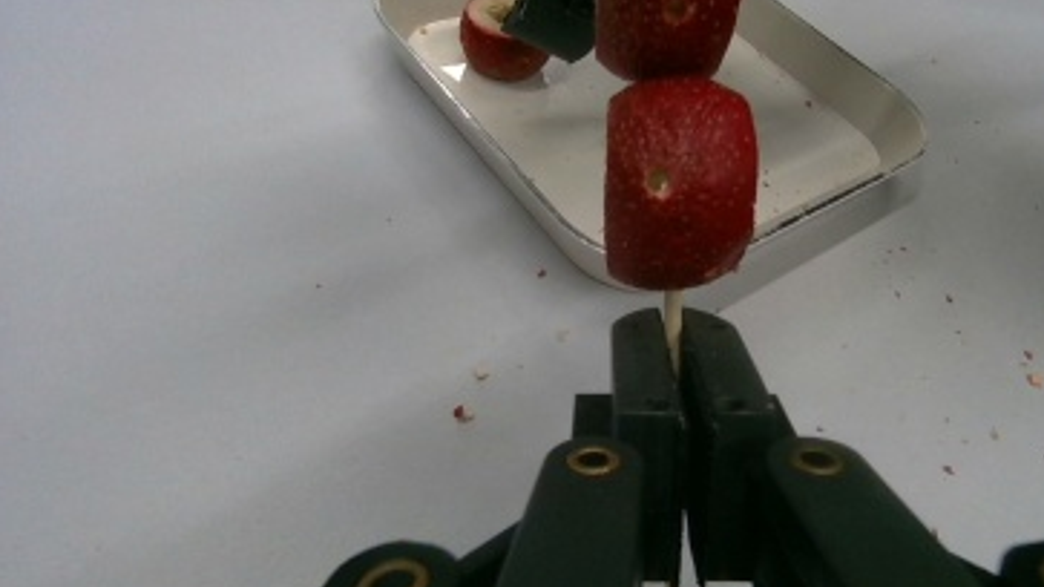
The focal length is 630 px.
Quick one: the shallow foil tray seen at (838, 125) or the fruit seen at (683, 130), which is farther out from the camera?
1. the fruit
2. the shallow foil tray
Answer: 2. the shallow foil tray
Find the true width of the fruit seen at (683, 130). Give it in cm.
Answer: 2.0 cm
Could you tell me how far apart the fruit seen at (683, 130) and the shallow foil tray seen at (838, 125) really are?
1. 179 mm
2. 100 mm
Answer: 1. 179 mm
